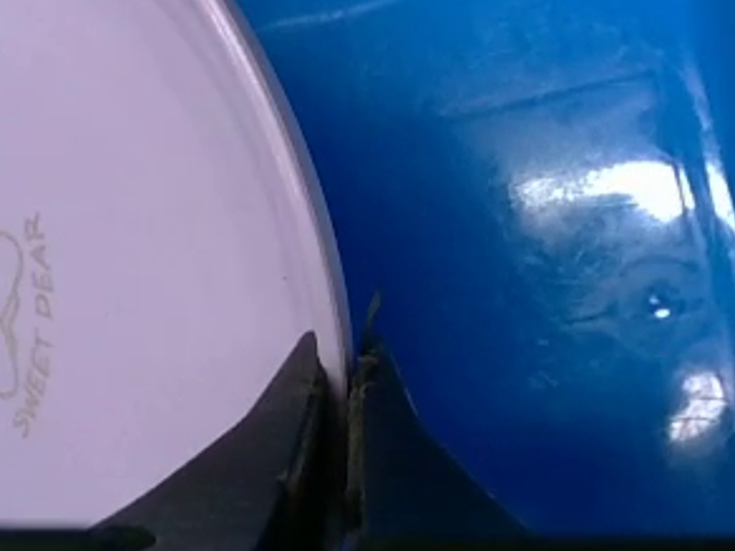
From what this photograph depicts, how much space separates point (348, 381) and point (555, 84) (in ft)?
0.432

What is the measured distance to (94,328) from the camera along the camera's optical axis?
173mm

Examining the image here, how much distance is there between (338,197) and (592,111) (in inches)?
2.59

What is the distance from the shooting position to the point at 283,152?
0.133 metres

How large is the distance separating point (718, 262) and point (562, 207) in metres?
0.038

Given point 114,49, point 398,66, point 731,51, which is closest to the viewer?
point 114,49

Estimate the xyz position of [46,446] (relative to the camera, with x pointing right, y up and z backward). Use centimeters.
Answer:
(-5.9, -3.2, -18.5)

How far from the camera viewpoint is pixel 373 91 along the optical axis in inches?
9.79

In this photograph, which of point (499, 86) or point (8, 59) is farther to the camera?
point (499, 86)

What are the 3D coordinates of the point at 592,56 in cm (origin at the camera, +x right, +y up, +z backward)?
(5.4, 5.2, -23.4)

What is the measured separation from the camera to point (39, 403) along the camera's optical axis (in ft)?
0.601

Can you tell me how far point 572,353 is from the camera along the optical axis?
0.765ft

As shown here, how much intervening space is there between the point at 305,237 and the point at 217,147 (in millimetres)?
27

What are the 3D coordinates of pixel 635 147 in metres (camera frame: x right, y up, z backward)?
(0.063, 0.030, -0.230)

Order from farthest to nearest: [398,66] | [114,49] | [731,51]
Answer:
[398,66], [731,51], [114,49]

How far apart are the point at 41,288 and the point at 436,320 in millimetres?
100

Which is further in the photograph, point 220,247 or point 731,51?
point 731,51

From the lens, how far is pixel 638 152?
23.0cm

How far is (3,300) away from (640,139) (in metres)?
0.144

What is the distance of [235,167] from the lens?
0.495 ft

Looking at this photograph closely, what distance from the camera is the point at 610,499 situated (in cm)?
23.0

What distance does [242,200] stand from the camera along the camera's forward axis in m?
0.152

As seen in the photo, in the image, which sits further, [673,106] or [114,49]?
[673,106]
